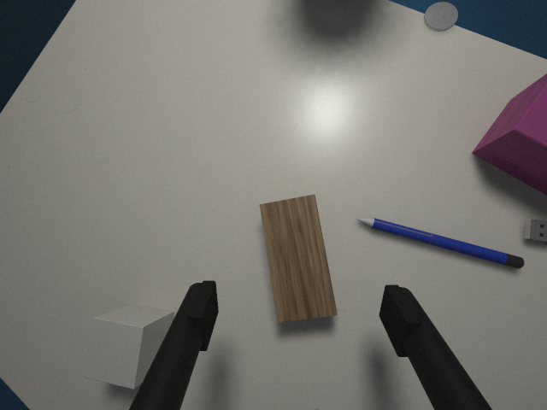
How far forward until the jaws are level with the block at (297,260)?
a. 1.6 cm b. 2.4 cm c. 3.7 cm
c. 3.7 cm
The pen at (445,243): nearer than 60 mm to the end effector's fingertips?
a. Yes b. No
b. No
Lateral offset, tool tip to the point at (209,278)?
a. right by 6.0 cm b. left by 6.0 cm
b. left by 6.0 cm
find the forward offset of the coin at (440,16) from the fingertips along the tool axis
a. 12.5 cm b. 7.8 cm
a. 12.5 cm
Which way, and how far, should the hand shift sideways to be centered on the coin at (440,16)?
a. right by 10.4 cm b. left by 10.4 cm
a. right by 10.4 cm
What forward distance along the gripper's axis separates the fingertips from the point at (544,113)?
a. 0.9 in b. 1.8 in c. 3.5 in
b. 1.8 in
